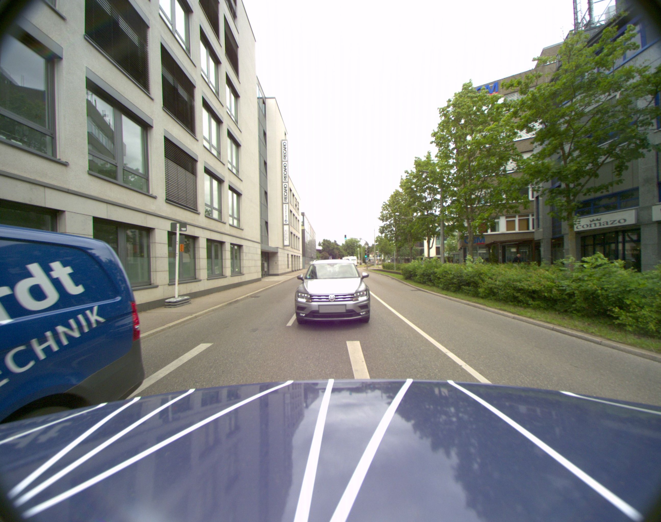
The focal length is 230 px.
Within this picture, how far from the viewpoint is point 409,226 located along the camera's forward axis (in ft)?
105

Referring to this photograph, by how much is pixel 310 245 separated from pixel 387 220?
95.7 feet

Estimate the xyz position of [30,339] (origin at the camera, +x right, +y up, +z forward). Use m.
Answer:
(-1.95, -0.49, 1.50)

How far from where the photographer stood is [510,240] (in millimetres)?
25523

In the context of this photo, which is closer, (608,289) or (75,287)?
(75,287)

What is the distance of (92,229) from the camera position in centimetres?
618

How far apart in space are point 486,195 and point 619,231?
765cm

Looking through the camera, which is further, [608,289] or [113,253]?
[113,253]

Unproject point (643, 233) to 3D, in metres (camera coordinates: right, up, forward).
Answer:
(15.35, 1.48, 11.41)

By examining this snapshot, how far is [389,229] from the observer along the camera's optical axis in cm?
3968

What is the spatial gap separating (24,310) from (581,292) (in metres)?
8.55

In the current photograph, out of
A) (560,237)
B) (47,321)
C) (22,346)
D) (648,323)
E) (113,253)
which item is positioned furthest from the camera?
(560,237)

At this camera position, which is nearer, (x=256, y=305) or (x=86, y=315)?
(x=86, y=315)

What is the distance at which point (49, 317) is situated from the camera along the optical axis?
1613mm

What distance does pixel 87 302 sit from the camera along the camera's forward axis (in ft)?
6.27

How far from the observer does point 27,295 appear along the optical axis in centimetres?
154

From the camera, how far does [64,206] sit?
5324 mm

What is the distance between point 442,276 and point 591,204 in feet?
36.5

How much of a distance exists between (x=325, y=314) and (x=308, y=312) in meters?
0.37

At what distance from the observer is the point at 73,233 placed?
551 centimetres

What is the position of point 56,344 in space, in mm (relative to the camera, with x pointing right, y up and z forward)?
(-1910, -561, 1610)

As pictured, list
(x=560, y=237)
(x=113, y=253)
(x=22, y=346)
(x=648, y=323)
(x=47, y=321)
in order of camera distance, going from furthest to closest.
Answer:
(x=560, y=237), (x=113, y=253), (x=648, y=323), (x=47, y=321), (x=22, y=346)

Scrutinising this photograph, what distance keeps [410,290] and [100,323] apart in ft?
44.9
